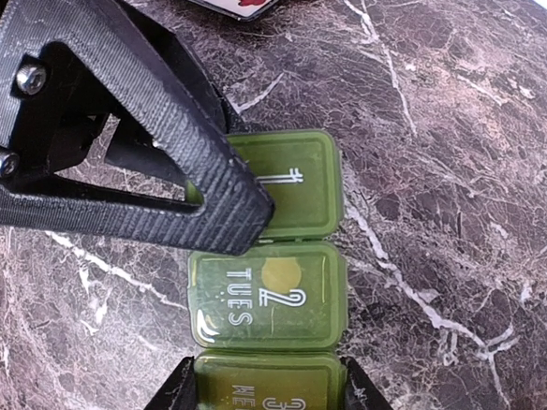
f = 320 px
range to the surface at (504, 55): 0.214 m
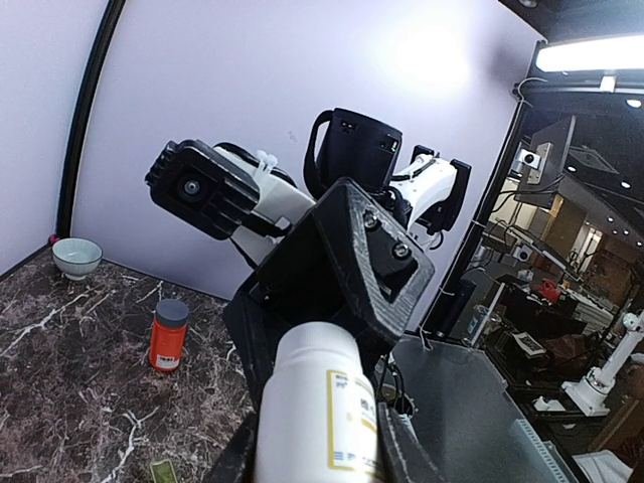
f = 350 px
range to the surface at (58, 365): 0.396 m
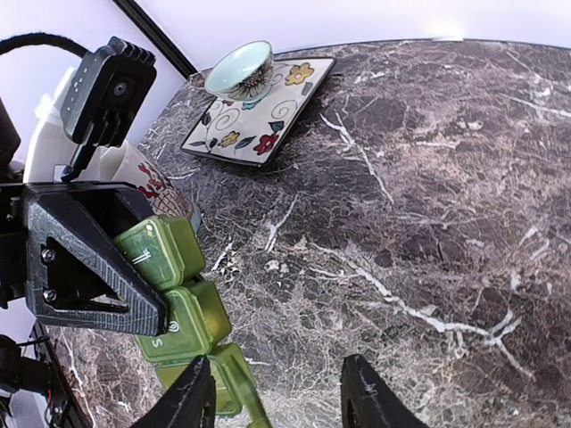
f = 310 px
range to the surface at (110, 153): 0.334 m
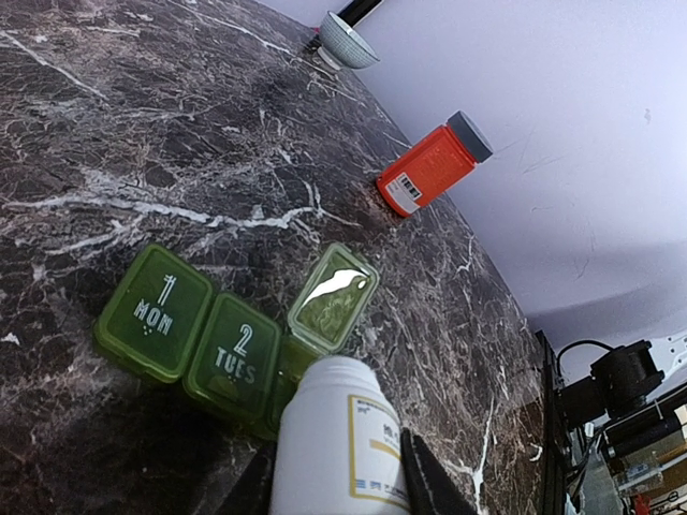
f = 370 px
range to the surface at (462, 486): 0.064 m
